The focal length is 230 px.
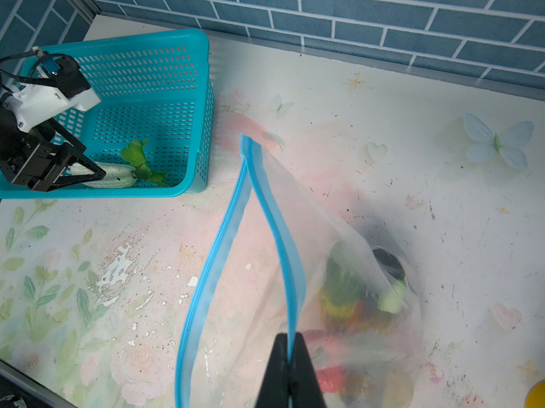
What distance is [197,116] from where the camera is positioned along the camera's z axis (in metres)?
0.357

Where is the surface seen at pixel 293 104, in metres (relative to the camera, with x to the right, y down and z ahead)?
(0.043, -0.179, 0.451)

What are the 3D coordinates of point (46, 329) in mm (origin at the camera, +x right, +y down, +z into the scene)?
(-416, 217, 442)

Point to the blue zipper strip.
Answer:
[282,240]

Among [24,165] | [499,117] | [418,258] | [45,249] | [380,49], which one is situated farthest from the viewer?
[45,249]

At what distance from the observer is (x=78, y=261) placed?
462 millimetres

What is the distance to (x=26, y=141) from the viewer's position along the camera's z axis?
0.921 ft

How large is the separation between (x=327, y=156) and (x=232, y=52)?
11.85 inches

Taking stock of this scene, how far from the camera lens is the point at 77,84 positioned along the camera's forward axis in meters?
0.295

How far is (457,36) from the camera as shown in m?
0.365

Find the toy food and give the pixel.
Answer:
(346,293)

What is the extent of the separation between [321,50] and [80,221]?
1.905 feet

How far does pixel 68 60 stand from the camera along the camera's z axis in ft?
0.970

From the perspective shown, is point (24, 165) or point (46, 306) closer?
point (24, 165)

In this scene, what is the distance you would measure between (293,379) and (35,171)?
0.373 meters

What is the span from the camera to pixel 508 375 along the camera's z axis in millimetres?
289

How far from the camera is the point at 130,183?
1.454 feet

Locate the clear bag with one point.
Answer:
(343, 230)

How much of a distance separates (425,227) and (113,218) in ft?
1.856

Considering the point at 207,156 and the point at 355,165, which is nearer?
the point at 355,165
